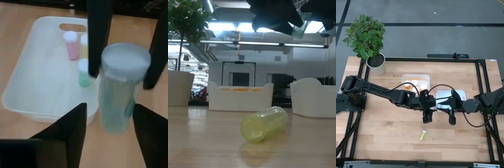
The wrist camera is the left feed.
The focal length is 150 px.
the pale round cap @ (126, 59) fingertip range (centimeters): 4.4
